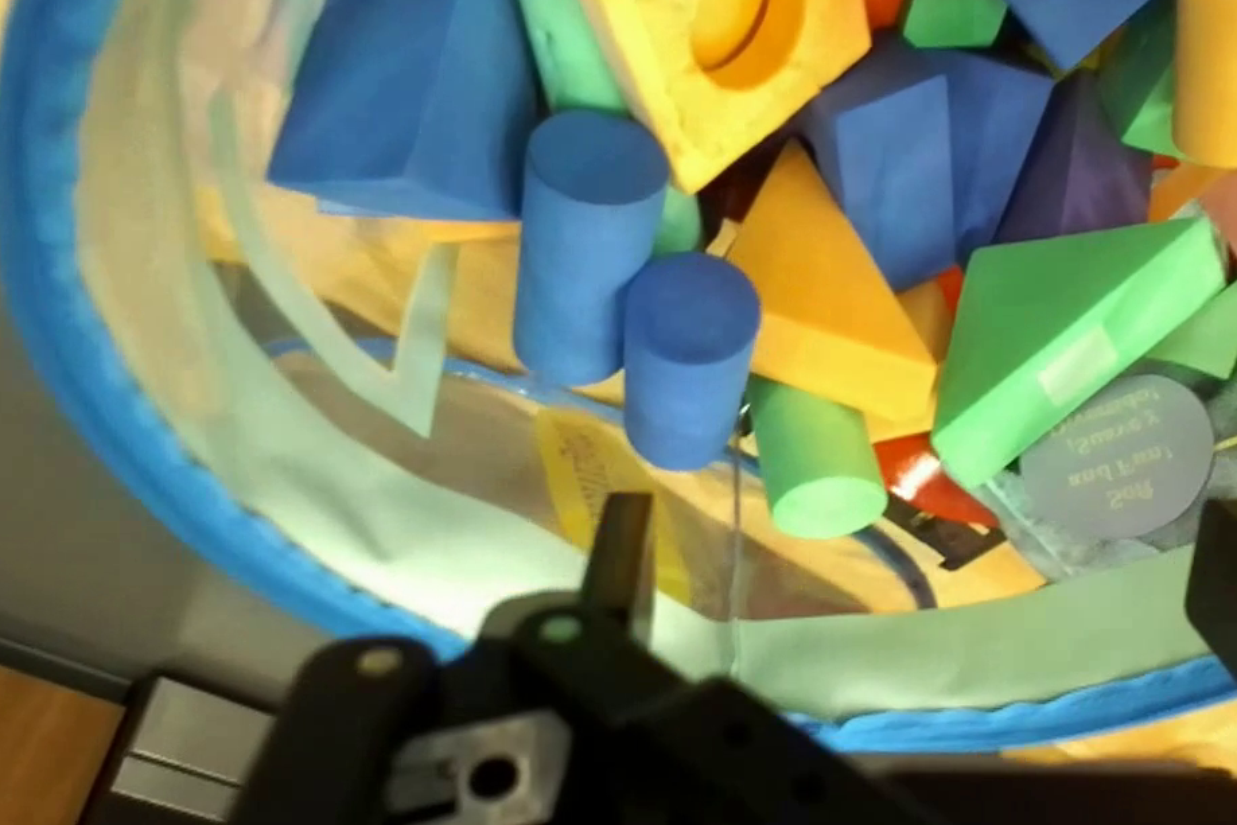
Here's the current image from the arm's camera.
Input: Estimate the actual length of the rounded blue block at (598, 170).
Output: I'd guess 80 mm.
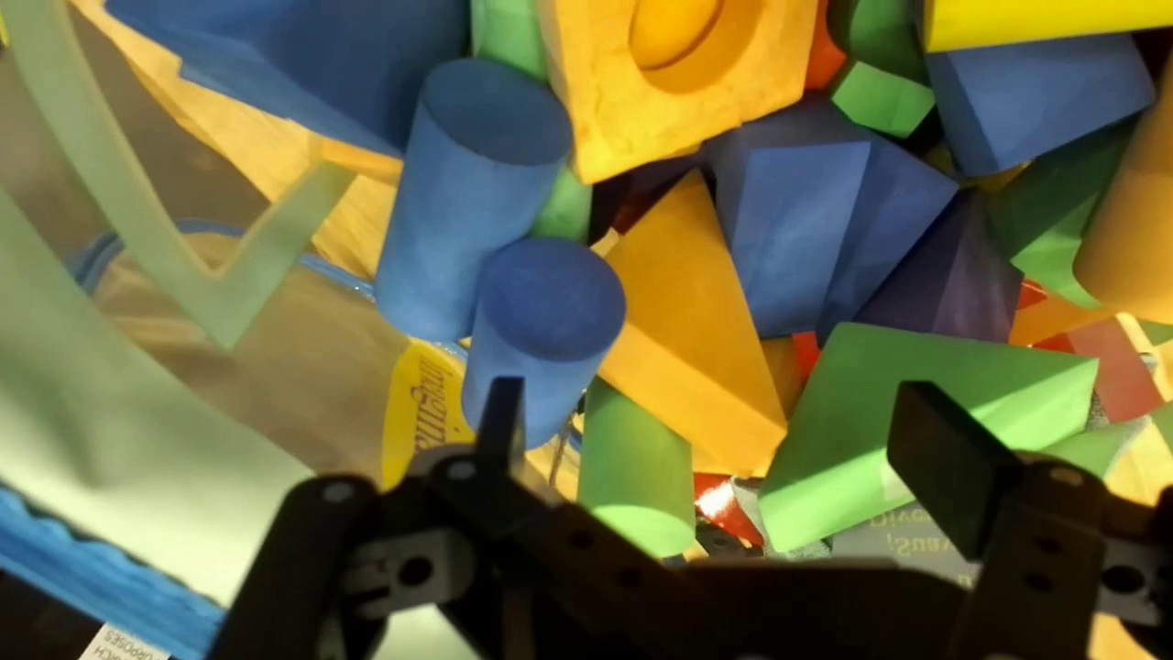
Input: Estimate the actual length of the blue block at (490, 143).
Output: I'd guess 79 mm.
